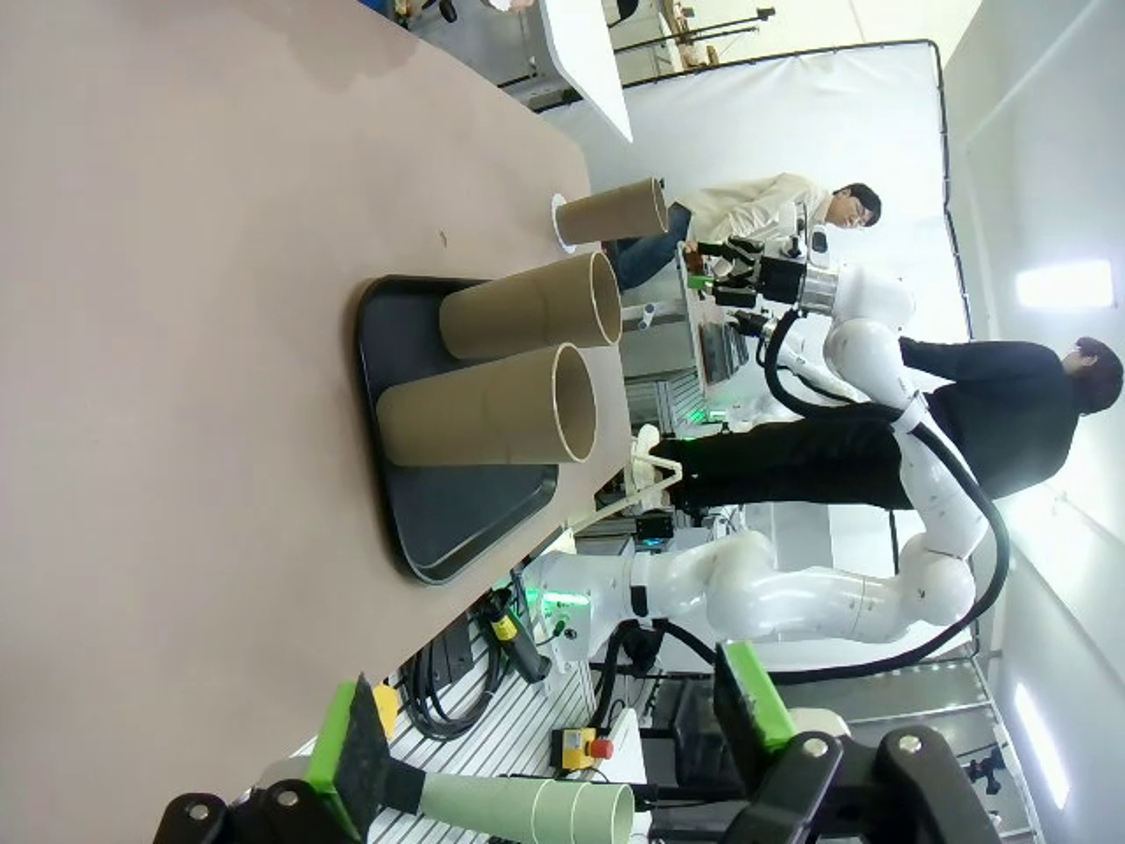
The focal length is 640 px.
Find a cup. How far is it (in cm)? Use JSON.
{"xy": [556, 303], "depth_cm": 51.9}
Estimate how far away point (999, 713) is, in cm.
285.0
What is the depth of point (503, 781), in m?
0.662
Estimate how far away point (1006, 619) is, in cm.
304.2
